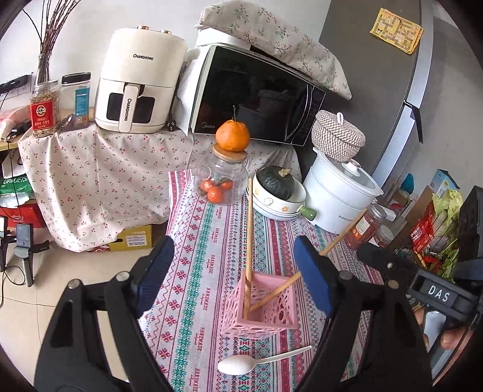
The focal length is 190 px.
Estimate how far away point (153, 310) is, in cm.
21.6
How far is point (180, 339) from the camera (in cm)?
19.1
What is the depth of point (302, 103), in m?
0.550
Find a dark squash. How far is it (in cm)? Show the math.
Pixel: (275, 180)
Opposite edges: (256, 175), (294, 187)
Span in the image = sqrt((294 - 256)^2 + (187 - 175)^2) = 40 px
True span ≈ 10.0 cm
Distance = focal length * true span / span in the image = 190 * 10.0 / 40 = 47.5 cm
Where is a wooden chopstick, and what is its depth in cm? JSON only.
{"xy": [289, 282], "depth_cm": 21.5}
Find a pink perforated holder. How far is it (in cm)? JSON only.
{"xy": [277, 316], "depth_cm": 20.7}
